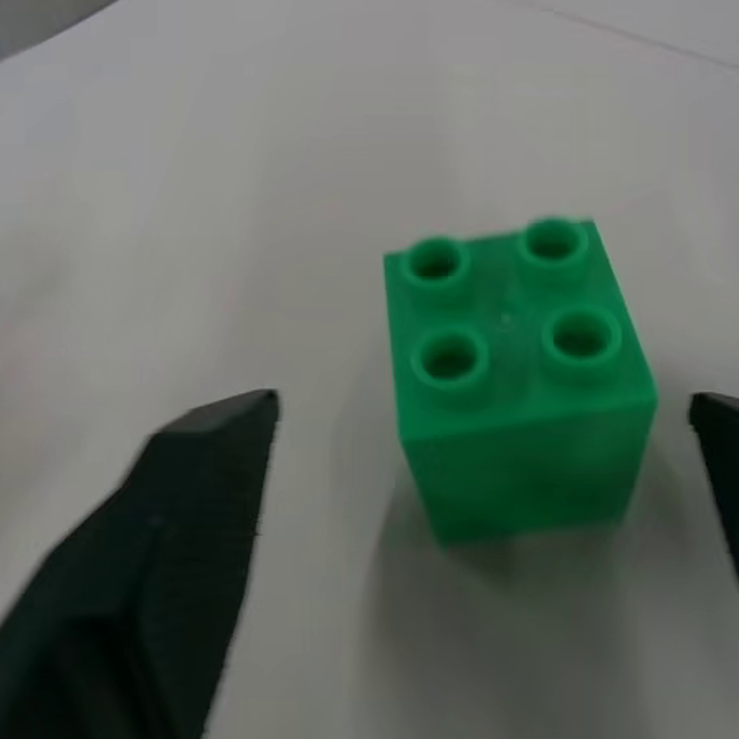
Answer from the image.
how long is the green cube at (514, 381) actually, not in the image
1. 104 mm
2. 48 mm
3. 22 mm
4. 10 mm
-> 2
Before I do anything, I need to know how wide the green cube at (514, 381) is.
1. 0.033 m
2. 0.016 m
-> 1
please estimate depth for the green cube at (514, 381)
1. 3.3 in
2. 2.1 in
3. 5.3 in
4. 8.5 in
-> 1
